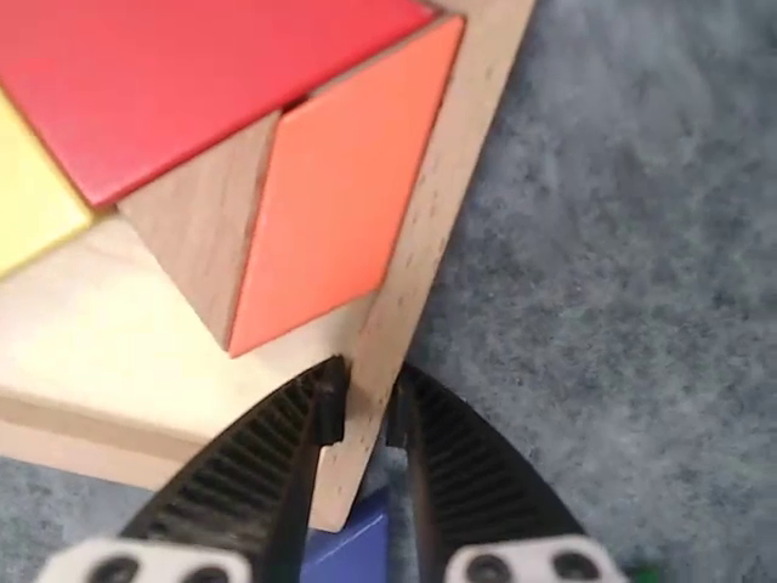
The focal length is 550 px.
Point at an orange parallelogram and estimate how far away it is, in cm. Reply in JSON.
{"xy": [340, 194], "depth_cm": 9.6}
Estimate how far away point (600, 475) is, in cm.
12.9
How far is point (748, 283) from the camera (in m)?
0.11
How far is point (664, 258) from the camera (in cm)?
10.9
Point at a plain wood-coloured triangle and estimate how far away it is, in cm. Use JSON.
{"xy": [199, 226], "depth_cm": 9.8}
